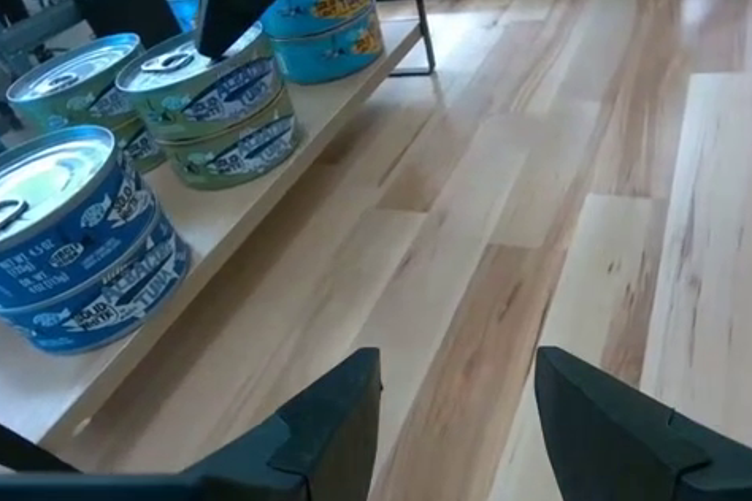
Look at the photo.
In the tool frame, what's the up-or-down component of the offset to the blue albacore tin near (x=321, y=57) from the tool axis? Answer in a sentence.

The gripper's vertical error to the blue albacore tin near (x=321, y=57), expressed in its own frame, is 82 mm up.

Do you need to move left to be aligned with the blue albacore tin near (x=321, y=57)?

Yes

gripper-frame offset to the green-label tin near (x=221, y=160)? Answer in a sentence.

Move the gripper 119 mm to the left, 23 mm up and 193 mm forward.

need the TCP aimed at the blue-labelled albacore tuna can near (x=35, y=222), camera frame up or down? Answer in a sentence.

Per the wrist feed, pointing the jaws at the blue-labelled albacore tuna can near (x=35, y=222) needs a move up.

